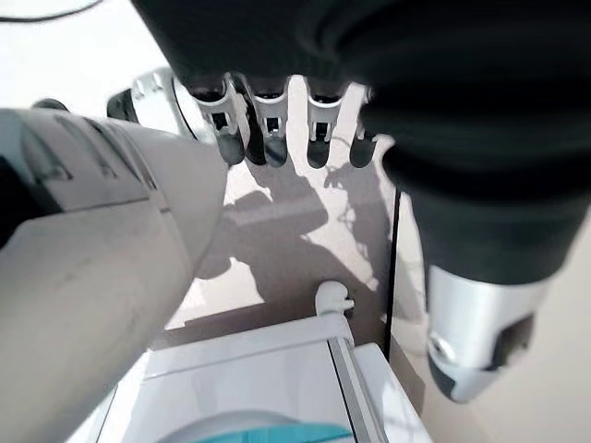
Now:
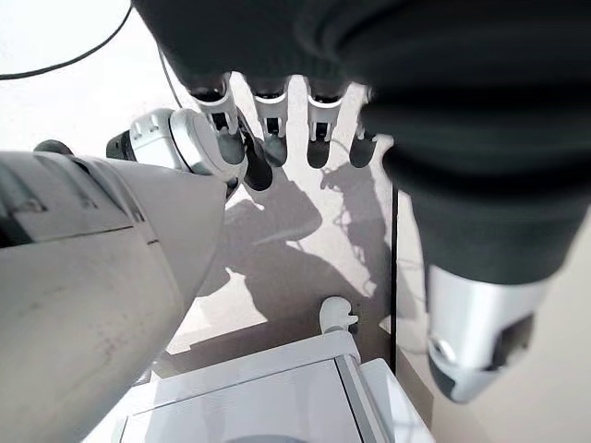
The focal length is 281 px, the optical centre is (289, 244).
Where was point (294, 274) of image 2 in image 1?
[292, 256]
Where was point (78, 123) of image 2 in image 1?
[79, 83]
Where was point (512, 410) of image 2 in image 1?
[504, 400]
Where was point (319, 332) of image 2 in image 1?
[314, 314]
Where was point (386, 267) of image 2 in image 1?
[386, 254]
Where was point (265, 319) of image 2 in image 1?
[261, 300]
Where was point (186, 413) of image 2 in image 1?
[178, 385]
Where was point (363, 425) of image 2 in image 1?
[353, 410]
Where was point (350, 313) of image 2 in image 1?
[346, 298]
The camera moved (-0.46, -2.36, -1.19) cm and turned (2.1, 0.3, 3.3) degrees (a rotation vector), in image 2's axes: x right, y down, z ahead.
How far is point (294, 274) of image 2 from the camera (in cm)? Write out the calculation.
Same point in image 1: (292, 256)
Lens distortion: small
Without the rotation = (292, 256) rotated by (-2.1, -0.3, -3.3) degrees = (292, 266)
Shift in y = 266 - 274 = -8 px, too small to triangulate
Estimated depth: about 82.8 cm
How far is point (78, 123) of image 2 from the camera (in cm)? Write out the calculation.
Same point in image 1: (79, 83)
Lens distortion: too large to triangulate
Estimated depth: about 60.6 cm
